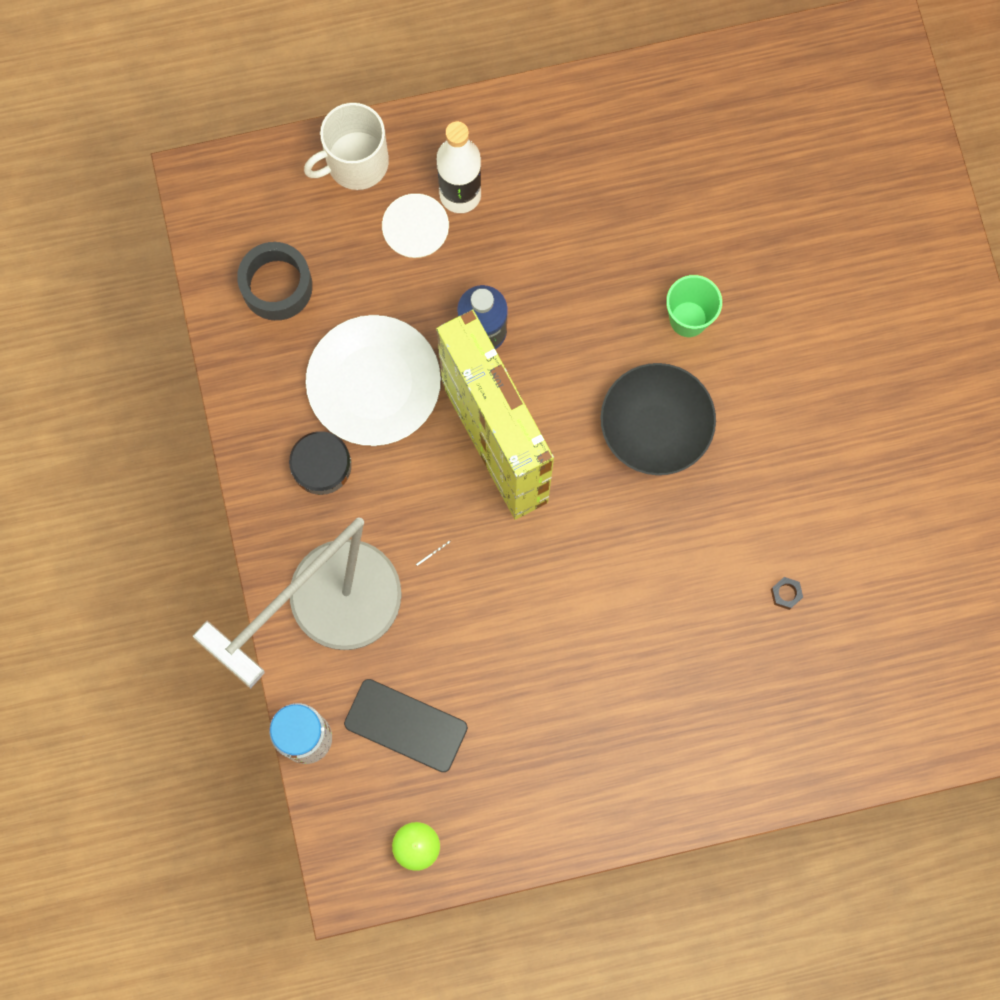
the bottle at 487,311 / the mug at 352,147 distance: 37 cm
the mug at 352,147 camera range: 280 cm
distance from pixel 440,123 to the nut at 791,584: 84 cm
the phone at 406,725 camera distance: 263 cm
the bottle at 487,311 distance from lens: 262 cm
